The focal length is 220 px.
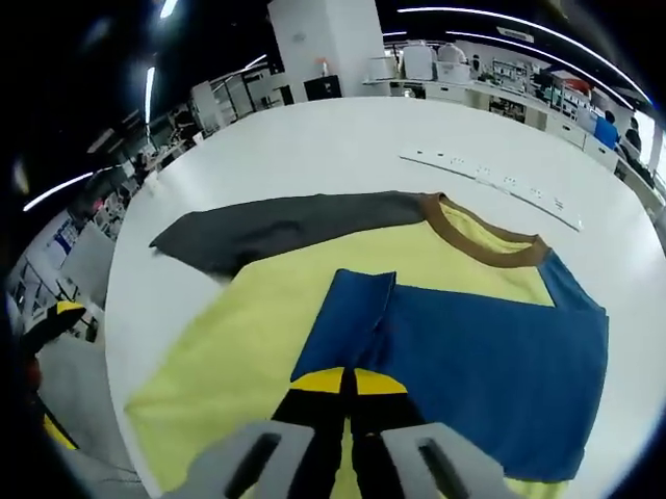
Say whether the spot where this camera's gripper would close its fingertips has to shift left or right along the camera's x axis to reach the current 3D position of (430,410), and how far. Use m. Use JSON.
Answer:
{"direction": "right", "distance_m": 0.040}

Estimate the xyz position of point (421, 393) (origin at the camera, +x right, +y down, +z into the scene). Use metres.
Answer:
(0.047, 0.076, 0.111)

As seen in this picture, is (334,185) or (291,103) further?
(291,103)

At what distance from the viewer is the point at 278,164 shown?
0.38 m

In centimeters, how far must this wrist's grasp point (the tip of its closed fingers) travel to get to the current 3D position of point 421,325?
4.5

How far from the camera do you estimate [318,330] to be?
148mm

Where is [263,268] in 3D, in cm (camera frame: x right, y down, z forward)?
(-7.6, 0.2, 19.9)

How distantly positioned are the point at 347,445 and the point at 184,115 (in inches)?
234.63

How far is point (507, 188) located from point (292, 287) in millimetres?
295

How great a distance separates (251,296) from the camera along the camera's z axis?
181 mm

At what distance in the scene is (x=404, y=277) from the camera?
16.8 cm

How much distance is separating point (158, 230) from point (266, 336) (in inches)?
16.07

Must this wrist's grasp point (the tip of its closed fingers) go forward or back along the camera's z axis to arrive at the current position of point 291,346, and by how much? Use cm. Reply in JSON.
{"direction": "forward", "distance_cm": 2.0}

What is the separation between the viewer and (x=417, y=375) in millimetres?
118

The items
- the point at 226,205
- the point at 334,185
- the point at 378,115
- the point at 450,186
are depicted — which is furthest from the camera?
the point at 378,115

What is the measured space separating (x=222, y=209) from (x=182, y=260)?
0.346 feet

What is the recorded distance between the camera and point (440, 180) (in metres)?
0.25

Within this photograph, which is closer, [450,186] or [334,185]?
[450,186]

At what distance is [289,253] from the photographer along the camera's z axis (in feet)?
0.68

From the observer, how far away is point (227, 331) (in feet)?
0.54

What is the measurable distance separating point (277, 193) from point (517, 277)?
31.1 centimetres

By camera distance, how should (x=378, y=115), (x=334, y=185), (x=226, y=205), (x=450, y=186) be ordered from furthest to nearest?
(x=378, y=115) > (x=226, y=205) > (x=334, y=185) > (x=450, y=186)

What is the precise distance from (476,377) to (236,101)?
6.75 m

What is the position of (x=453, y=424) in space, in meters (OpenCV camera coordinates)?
(0.064, 0.093, 0.093)

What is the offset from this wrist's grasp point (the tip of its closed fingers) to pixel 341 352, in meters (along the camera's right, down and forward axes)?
(-0.013, 0.000, 0.006)

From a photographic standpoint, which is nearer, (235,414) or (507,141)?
(235,414)

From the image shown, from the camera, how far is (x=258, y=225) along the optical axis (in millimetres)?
250
